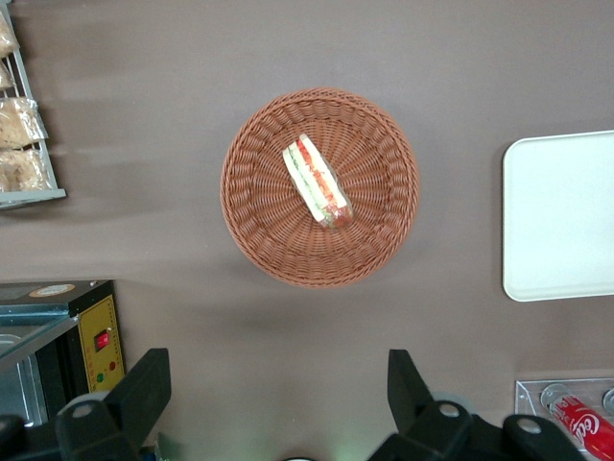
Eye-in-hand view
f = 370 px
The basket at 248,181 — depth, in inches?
about 23.2 in

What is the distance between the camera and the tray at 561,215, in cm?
about 59.9 cm

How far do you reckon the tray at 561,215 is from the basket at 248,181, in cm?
about 50.7 cm

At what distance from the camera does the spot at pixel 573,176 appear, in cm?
about 58.7 cm

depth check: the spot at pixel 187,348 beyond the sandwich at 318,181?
yes

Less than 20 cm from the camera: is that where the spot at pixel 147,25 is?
no

